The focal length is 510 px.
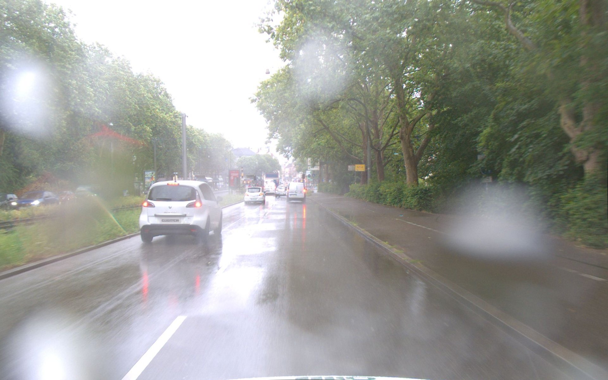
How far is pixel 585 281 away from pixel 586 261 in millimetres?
1990

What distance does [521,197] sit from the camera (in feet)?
58.7

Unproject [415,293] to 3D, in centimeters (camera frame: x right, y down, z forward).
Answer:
(160, 152, 769)

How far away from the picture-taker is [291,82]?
109ft

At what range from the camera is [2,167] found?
48038 mm

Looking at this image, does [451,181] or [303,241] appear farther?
[303,241]

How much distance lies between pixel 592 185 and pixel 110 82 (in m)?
67.5

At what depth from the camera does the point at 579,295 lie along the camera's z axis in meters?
6.60

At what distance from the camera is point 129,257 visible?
1280cm

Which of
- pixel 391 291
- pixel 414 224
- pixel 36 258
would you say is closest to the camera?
pixel 391 291

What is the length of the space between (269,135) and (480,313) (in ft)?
138

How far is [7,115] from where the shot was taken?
36284mm

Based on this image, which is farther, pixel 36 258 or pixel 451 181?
pixel 451 181

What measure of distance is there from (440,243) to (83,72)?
5276 cm

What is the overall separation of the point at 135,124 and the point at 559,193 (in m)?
73.3

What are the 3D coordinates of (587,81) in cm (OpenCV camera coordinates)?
(604, -218, 1109)

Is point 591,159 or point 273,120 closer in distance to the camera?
point 591,159

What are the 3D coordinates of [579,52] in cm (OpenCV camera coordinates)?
(540, -257, 1021)

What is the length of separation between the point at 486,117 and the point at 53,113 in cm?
3066

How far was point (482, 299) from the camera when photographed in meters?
6.69

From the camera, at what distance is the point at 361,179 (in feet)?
174

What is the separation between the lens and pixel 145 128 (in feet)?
242

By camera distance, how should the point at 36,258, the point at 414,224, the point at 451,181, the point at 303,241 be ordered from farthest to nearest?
the point at 303,241 > the point at 451,181 > the point at 414,224 > the point at 36,258
